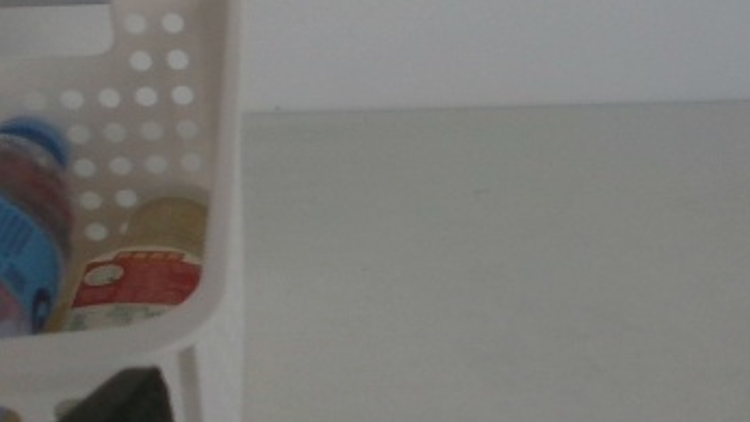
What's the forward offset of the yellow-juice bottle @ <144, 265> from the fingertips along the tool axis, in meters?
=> The fingertips would come level with the yellow-juice bottle @ <144, 265> after a forward move of 0.233 m.
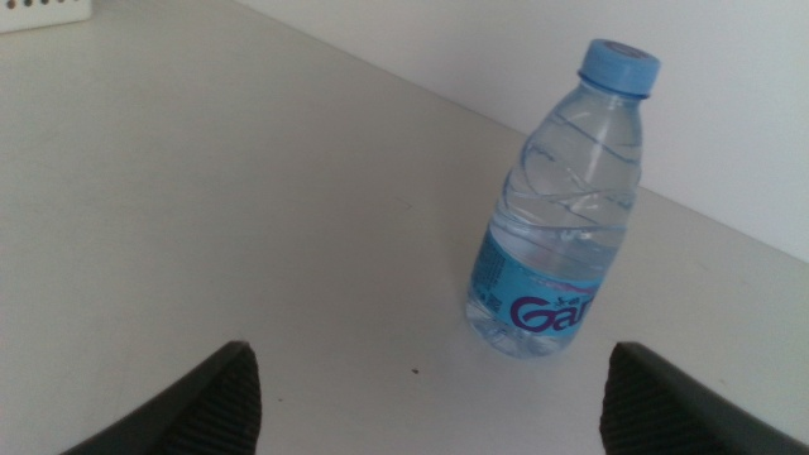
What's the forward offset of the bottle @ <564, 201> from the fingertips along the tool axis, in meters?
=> The fingertips would come level with the bottle @ <564, 201> after a forward move of 0.149 m.
